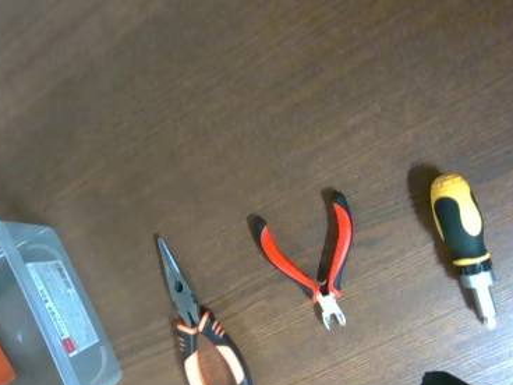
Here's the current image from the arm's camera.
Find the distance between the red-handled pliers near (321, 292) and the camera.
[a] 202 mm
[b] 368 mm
b
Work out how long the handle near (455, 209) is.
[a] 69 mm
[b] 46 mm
a
